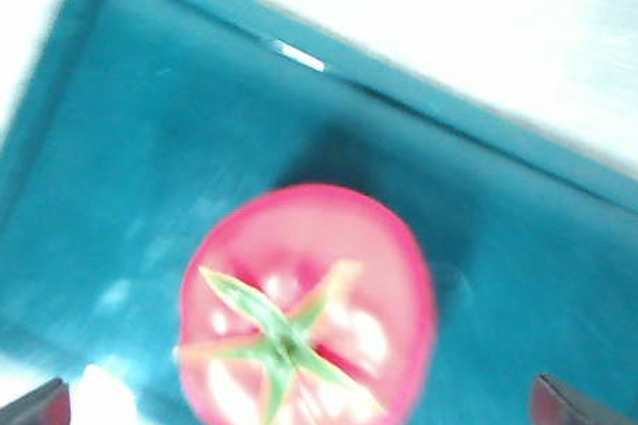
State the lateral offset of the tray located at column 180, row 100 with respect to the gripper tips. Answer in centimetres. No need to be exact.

It comes to 5 centimetres to the left.

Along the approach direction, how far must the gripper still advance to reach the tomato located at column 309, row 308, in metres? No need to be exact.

About 0.05 metres along the axis.

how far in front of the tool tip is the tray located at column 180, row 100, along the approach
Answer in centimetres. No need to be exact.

13 centimetres from the fingertips.

